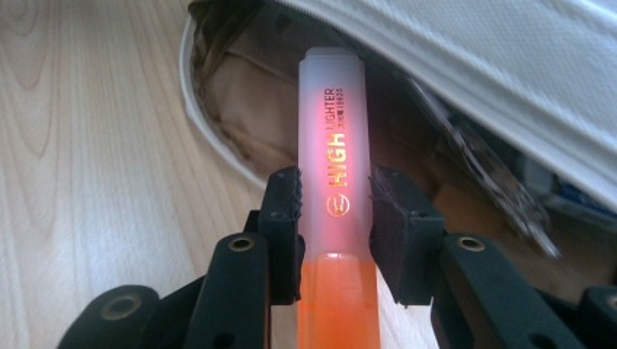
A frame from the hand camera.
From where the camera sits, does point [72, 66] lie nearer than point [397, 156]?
no
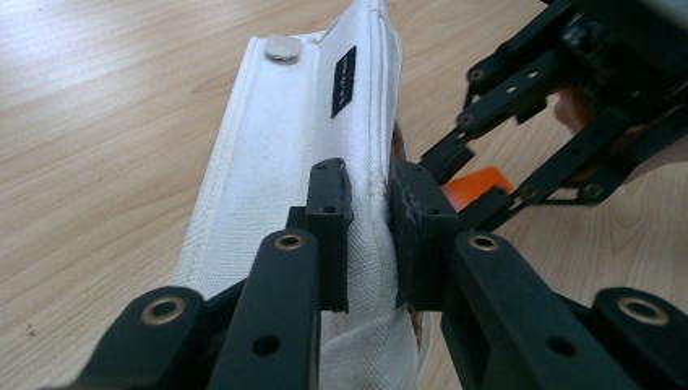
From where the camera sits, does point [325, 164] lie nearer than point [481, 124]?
yes
